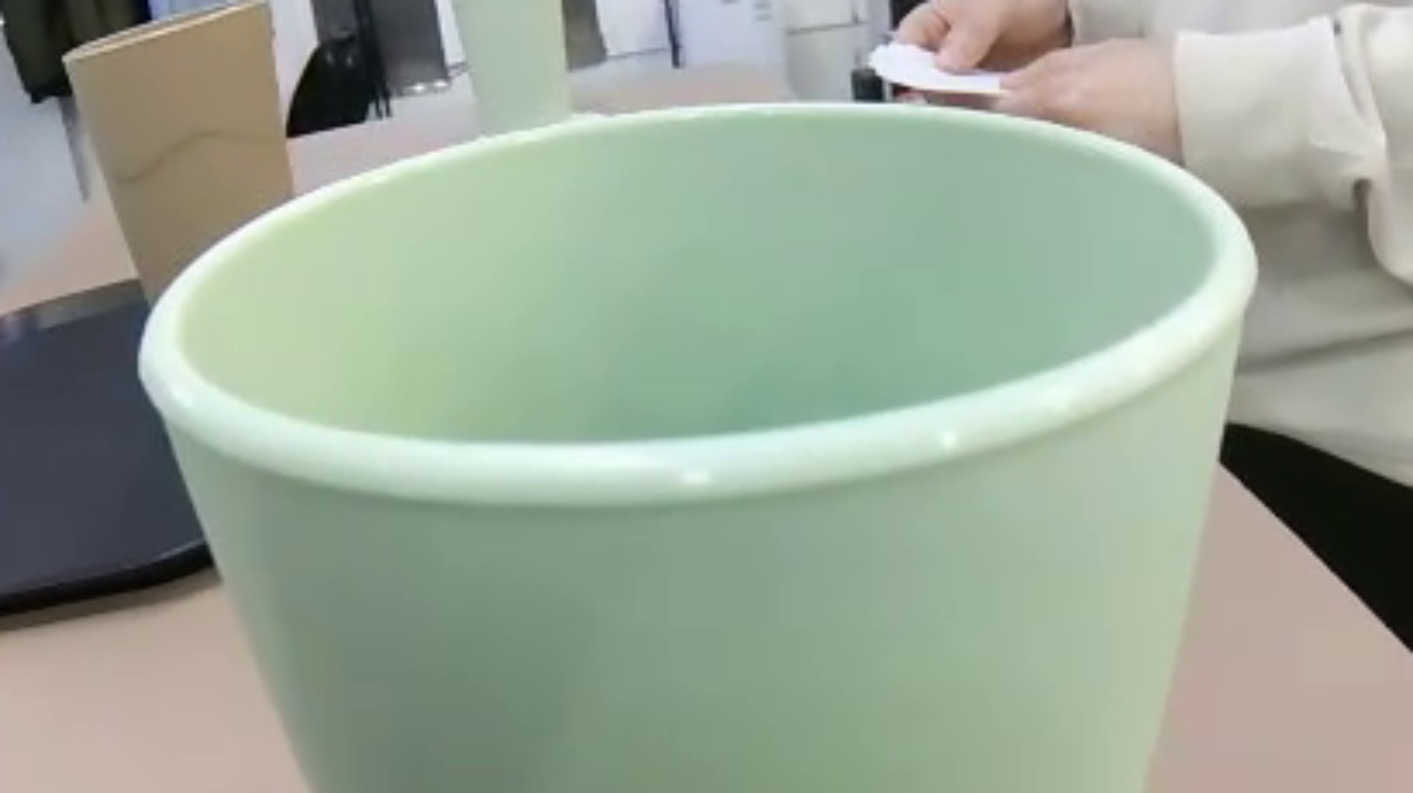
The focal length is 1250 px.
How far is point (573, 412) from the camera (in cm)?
12.6
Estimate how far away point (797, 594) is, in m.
0.061
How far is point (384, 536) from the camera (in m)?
0.061
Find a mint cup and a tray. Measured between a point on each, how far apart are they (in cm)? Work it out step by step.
Mint cup: pixel (697, 487), depth ~ 5.8 cm
Tray: pixel (8, 487), depth ~ 45.5 cm
Gap in the image plane ~ 30.0 cm
Depth gap = 45.5 - 5.8 = 39.7 cm
Total distance = sqrt(gap in the image plane**2 + depth gap**2) = sqrt(30.0**2 + 39.7**2) = 49.8 cm
